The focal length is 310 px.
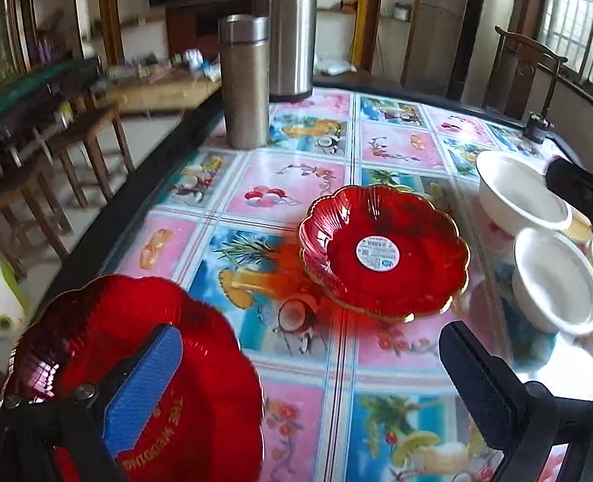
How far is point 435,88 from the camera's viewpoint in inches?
76.88

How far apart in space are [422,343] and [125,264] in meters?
0.285

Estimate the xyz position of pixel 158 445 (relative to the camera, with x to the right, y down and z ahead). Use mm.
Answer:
(-96, 140, 160)

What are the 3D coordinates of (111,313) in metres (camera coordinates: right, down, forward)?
(-0.154, 0.060, 0.215)

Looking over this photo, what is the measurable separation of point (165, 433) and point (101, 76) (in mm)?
2048

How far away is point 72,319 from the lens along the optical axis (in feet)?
0.635

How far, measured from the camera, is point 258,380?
0.164m

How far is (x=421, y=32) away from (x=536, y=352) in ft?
7.645

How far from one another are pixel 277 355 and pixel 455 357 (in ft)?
0.517

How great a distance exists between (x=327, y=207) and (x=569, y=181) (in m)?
0.226

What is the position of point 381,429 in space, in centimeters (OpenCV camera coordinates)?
(5.8, 13.3, 18.1)

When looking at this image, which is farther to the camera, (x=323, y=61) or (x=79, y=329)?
(x=323, y=61)

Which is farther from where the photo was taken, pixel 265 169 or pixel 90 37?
pixel 90 37

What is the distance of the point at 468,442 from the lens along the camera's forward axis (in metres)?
0.165

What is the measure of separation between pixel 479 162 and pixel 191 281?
1.157ft

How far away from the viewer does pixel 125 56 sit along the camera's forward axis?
215.5 centimetres

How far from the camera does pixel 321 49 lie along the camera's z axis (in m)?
2.059

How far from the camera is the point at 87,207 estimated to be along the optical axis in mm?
1411

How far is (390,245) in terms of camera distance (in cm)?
30.0

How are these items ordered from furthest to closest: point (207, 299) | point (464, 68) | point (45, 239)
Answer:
point (464, 68) > point (45, 239) > point (207, 299)

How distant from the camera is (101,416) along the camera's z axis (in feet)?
0.181

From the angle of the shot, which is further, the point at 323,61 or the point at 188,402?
the point at 323,61

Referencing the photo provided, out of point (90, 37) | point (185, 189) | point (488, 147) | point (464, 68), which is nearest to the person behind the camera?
point (185, 189)
